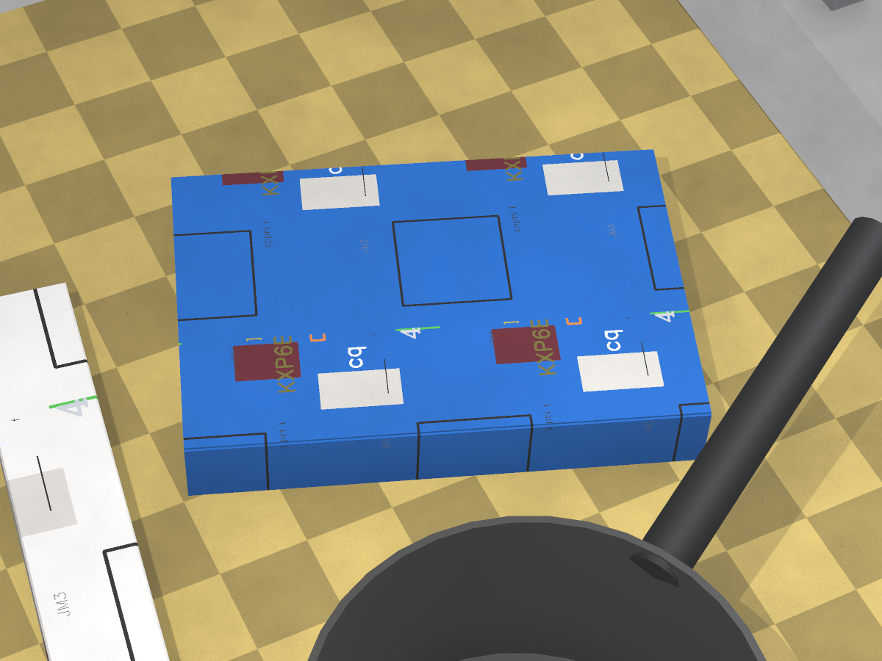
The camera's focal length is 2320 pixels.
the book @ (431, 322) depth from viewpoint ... 100 cm
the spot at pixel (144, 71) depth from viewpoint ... 113 cm
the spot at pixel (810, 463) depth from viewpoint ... 100 cm
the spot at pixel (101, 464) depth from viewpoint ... 94 cm
